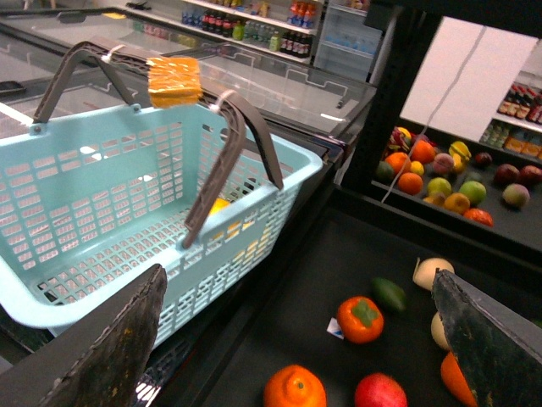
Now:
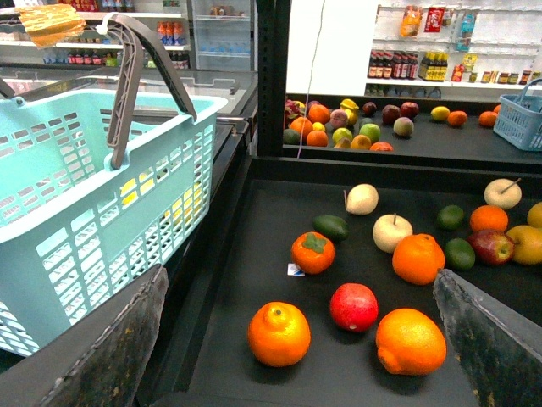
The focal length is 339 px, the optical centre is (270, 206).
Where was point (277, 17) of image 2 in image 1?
[410, 57]
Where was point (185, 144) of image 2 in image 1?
[263, 206]
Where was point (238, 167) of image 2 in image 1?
[317, 196]
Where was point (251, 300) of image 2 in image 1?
[282, 346]
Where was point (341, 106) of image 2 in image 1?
[451, 148]
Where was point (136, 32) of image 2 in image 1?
[244, 115]
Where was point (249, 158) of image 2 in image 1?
[331, 188]
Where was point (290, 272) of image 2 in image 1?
[330, 329]
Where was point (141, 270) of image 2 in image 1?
[187, 309]
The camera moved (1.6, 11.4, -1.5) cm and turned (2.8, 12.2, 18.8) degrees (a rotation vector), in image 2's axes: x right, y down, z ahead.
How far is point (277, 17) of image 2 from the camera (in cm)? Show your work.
In image 1: (410, 57)
Lens distortion: small
Corrected for the turn = (410, 57) rotated by (-2.8, -12.2, -18.8) degrees = (282, 59)
Disparity in y = 59 - 17 = 42 px
Pixels from centre = 59 - 206 = -147 px
Depth = (focal length * move down - pixels from centre * move ahead) / disparity = (339 * 11.4 - (-147) * (-1.5)) / 42 = (3864.6 - 220.5) / 42 = 3644.1 / 42 = 86.8 cm
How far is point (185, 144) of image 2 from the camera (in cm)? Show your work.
In image 1: (263, 206)
Lens distortion: small
Corrected for the turn = (263, 206) rotated by (-2.8, -12.2, -18.8) degrees = (194, 237)
Disparity in y = 237 - 144 = 93 px
Pixels from centre = 237 - 206 = 31 px
Depth = (focal length * move down - pixels from centre * move ahead) / disparity = (339 * 11.4 - 31 * (-1.5)) / 93 = (3864.6 - (-46.5)) / 93 = 3911.1 / 93 = 42.1 cm
